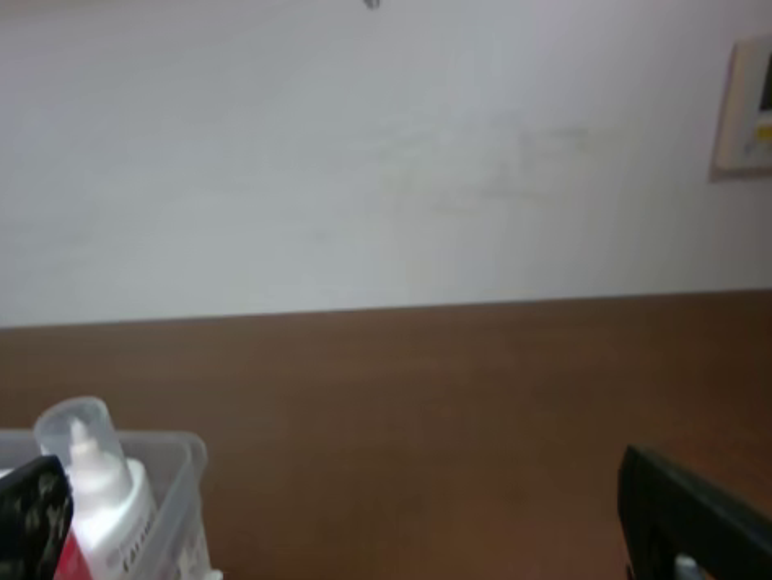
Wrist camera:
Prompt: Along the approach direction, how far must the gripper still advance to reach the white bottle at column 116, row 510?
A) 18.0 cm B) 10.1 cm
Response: B) 10.1 cm

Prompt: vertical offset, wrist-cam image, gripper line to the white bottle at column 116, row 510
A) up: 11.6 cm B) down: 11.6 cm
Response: B) down: 11.6 cm

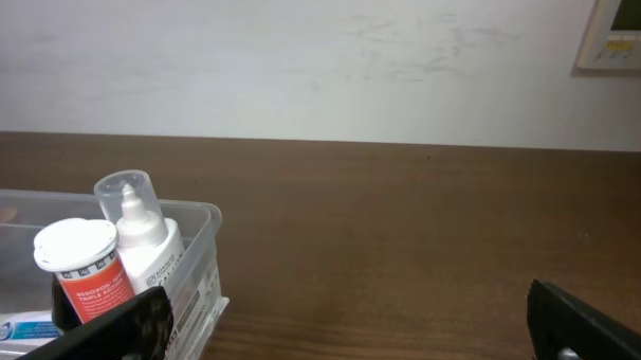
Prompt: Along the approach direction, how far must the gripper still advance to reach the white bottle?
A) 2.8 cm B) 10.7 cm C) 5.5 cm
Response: B) 10.7 cm

